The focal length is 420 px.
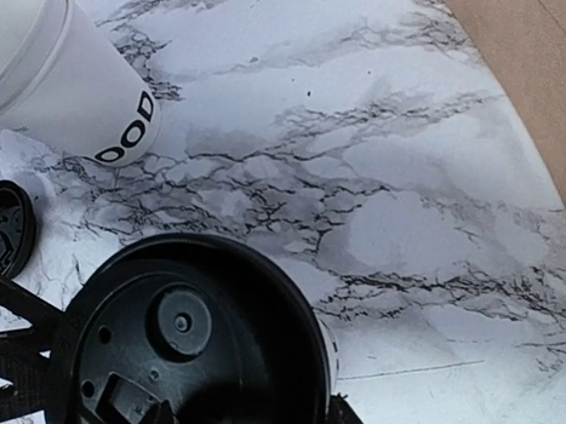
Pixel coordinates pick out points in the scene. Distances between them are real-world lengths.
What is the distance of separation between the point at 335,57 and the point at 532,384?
21.5 cm

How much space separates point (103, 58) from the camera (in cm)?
20.3

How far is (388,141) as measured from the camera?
0.733 ft

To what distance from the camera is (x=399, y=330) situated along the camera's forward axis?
19.6 centimetres

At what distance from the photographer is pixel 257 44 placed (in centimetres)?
26.7

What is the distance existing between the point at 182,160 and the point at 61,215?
4.22 inches

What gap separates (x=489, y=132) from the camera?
20.8cm

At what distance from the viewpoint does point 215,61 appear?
27.3 cm

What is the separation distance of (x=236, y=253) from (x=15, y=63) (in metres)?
0.136

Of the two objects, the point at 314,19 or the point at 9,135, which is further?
the point at 9,135

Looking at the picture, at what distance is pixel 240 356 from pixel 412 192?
15.0 cm

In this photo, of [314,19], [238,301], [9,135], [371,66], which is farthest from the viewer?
[9,135]

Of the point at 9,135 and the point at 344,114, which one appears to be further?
the point at 9,135

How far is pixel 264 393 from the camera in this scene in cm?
8.7

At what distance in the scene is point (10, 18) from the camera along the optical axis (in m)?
0.166

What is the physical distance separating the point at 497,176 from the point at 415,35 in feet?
0.329

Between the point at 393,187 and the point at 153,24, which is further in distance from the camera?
the point at 153,24

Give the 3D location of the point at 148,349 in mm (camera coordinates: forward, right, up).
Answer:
(99, -34, -35)

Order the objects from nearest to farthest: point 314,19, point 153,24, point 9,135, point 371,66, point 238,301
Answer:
point 238,301 < point 371,66 < point 314,19 < point 153,24 < point 9,135

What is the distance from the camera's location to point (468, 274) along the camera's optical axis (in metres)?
0.193

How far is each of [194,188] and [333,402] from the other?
0.182 metres

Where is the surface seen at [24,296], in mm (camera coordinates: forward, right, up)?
(135, -97, -32)

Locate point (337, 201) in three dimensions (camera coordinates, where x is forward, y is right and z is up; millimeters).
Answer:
(223, 29, 5)
